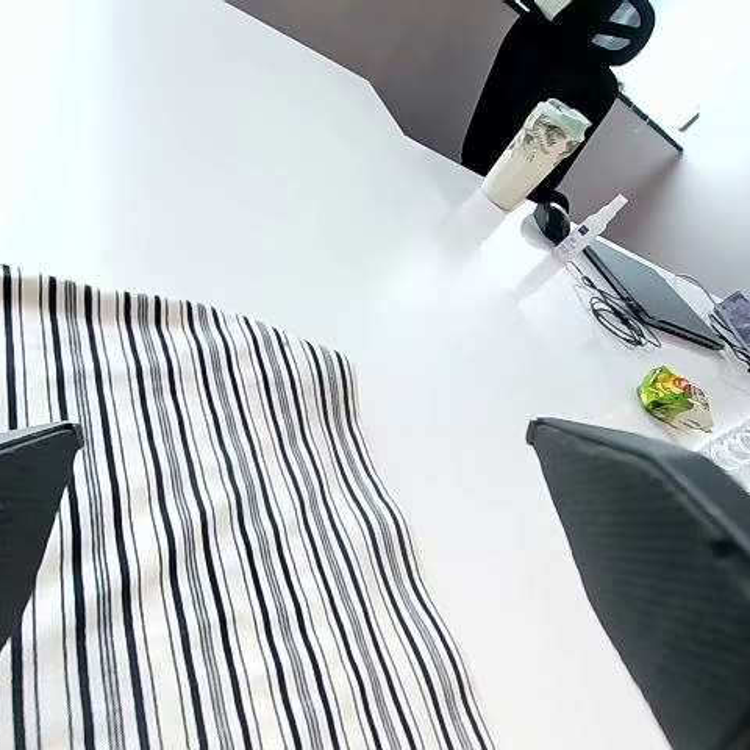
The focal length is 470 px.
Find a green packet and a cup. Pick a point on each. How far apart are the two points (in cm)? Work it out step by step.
Green packet: at (669, 394), depth: about 57.5 cm
Cup: at (533, 139), depth: about 75.0 cm
Gap in the image plane: about 41.3 cm
Depth gap = 75.0 - 57.5 = 17.5 cm
Total distance = sqrt(gap in the image plane^2 + depth gap^2) = sqrt(41.3^2 + 17.5^2) = 44.9 cm
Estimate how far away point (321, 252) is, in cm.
42.9
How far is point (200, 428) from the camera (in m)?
0.253
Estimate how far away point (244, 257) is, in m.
0.366
